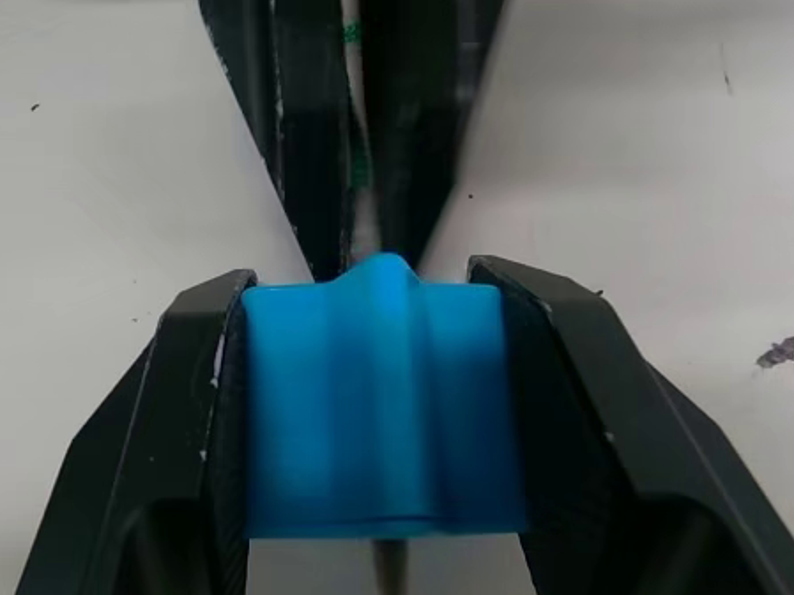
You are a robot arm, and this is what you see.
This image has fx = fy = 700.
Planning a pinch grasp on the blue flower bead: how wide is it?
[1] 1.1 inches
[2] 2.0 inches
[1]
